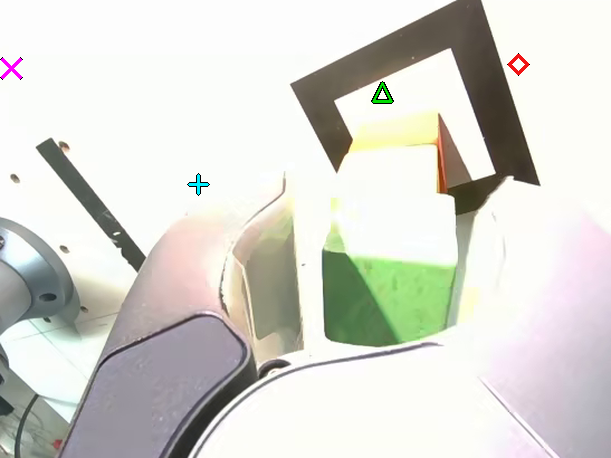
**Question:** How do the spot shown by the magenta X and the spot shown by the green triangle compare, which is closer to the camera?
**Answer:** spot shown by the green triangle

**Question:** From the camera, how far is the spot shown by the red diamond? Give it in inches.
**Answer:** 7.9

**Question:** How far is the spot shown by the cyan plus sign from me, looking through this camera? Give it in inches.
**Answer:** 11.1

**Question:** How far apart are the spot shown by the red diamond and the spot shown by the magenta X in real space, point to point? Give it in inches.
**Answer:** 11.6

